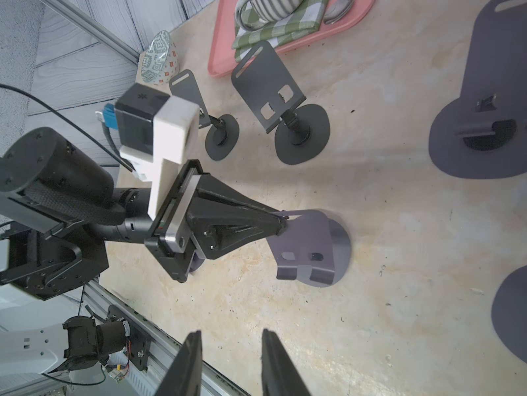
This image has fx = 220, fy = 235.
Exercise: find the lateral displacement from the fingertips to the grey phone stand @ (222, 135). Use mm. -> Left 23 millimetres
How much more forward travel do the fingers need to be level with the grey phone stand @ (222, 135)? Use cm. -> 37.4 centimetres
